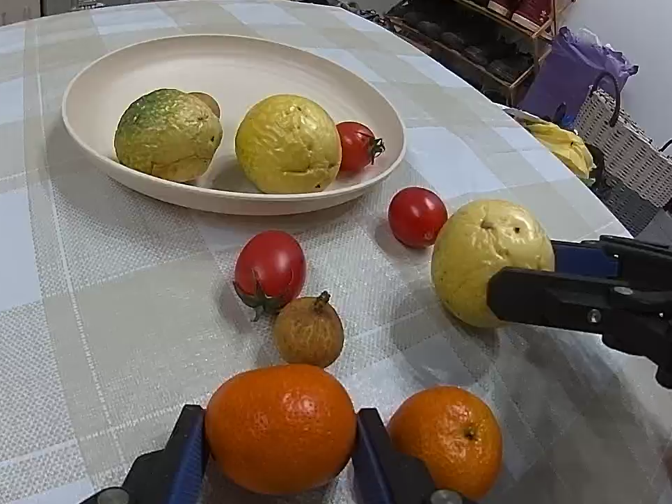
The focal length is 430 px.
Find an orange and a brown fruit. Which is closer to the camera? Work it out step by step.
Orange: pixel (282, 428), depth ~ 10.0 cm
Brown fruit: pixel (309, 332), depth ~ 14.1 cm
Compare the depths: 10.0 < 14.1
Closer to the camera: orange
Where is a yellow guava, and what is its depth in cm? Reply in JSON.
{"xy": [289, 144], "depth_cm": 17.0}
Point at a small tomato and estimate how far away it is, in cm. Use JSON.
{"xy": [358, 146], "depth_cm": 21.1}
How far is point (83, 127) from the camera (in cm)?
19.6
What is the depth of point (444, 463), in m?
0.11
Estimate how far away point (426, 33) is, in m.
1.30
